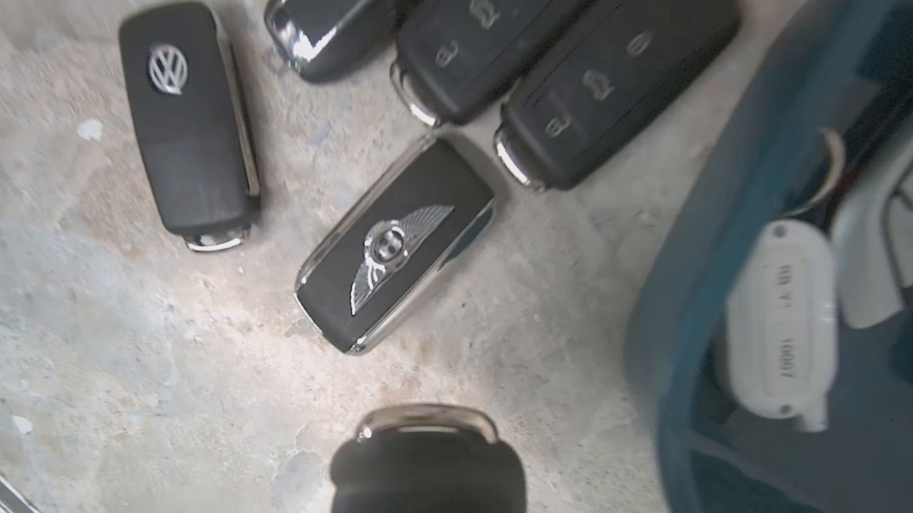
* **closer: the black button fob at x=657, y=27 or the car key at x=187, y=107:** the black button fob
